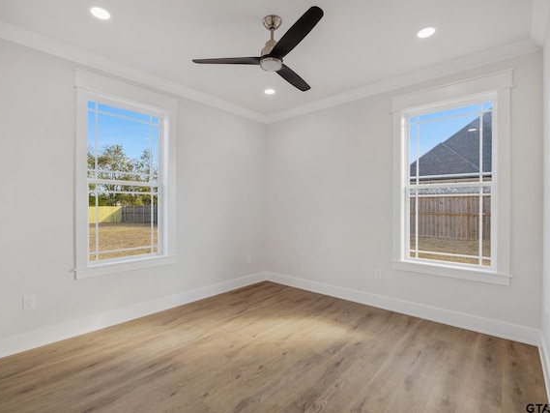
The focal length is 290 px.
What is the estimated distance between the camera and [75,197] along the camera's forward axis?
279cm

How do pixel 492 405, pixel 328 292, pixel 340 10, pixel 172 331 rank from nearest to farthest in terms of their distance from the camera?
pixel 492 405 → pixel 340 10 → pixel 172 331 → pixel 328 292

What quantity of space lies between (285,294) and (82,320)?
252 centimetres

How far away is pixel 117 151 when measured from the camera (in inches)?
127

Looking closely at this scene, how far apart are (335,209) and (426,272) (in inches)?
53.8

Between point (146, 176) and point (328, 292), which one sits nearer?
point (146, 176)

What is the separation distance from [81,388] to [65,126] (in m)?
2.31

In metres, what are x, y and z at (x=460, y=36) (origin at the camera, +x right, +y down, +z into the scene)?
(1.68, -1.55, 2.66)

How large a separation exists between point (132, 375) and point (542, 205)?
12.5 feet

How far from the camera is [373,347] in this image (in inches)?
105

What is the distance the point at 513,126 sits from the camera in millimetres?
2852

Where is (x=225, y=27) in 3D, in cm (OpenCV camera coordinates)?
(-43, -156, 248)

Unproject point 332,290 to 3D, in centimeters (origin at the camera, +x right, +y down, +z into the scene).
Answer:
(83, 121, 414)

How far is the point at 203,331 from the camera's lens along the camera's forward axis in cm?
294

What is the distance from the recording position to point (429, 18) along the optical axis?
94.9 inches

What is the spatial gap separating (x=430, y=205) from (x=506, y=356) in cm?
162

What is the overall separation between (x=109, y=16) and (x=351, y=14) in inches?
77.9

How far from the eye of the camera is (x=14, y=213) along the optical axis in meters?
2.43

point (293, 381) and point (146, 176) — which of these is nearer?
point (293, 381)

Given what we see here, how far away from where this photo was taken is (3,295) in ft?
7.79

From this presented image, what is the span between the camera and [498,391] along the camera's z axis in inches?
81.8

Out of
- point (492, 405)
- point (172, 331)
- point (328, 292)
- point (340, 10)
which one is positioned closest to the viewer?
point (492, 405)

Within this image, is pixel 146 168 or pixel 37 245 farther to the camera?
pixel 146 168
